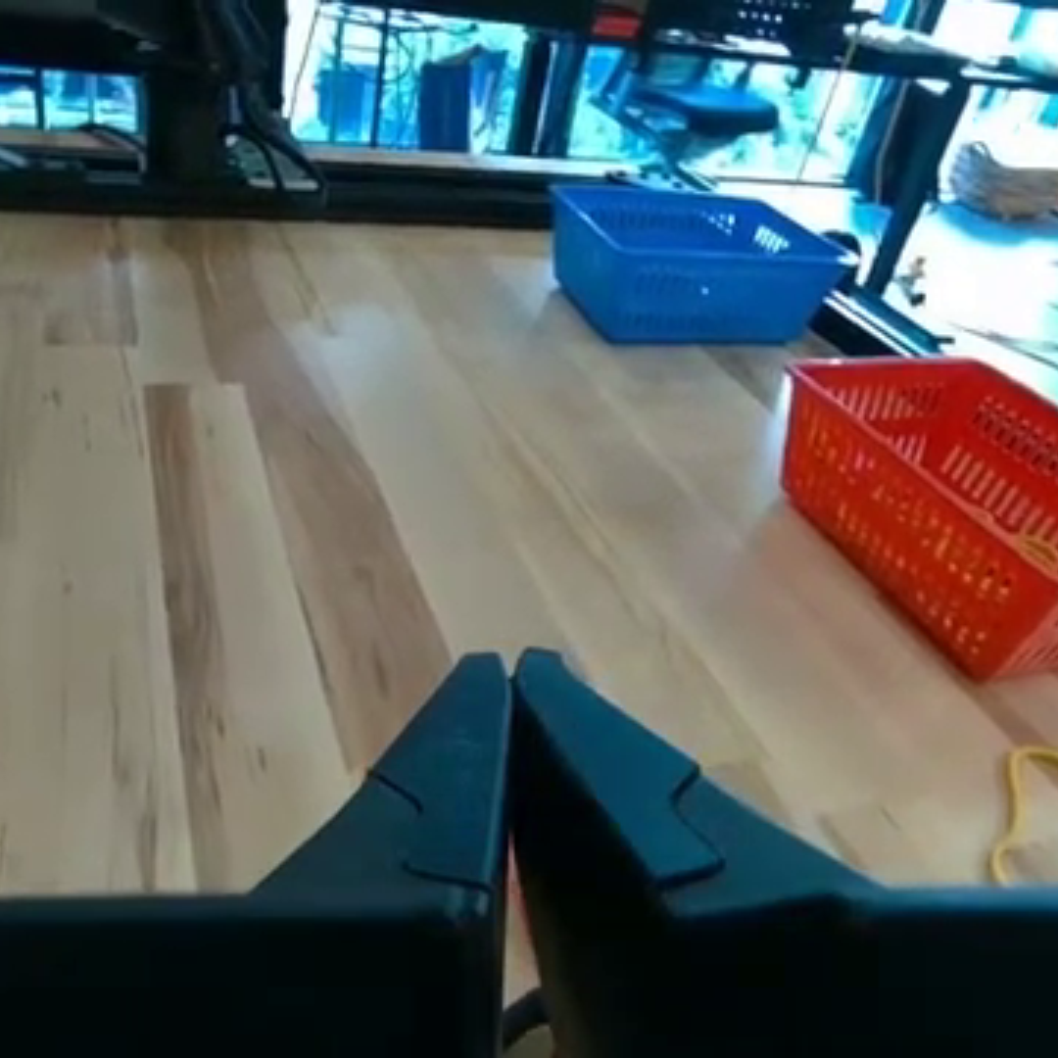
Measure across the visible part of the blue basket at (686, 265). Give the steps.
Real size ≈ 16.6 cm
Edge pixels: (553, 264), (850, 264)
Apparent size = 850 - 553 = 297 px
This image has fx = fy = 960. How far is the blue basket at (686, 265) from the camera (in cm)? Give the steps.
Depth = focal length × real size / apparent size = 960 × 16.6 / 297 = 53.7 cm
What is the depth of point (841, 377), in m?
0.414
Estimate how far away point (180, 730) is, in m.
0.274
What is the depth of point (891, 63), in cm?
238.6
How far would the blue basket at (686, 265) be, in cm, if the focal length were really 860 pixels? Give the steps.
Depth = focal length × real size / apparent size = 860 × 16.6 / 297 = 48.1 cm
